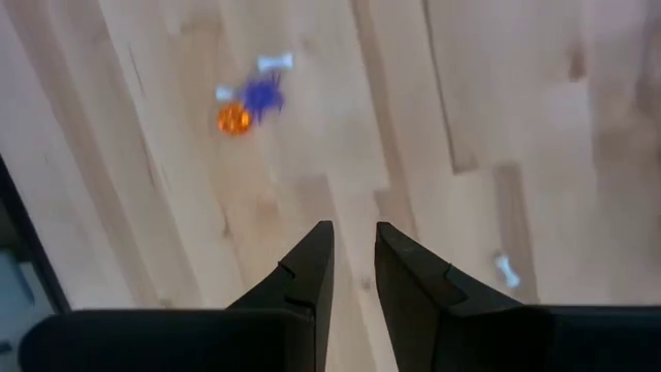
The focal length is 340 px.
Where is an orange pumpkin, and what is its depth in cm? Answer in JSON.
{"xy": [234, 118], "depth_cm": 24.0}
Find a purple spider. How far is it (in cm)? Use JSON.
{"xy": [262, 97], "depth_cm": 23.5}
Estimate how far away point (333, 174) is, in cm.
24.5
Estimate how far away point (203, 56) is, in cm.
23.9
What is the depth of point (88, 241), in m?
0.29
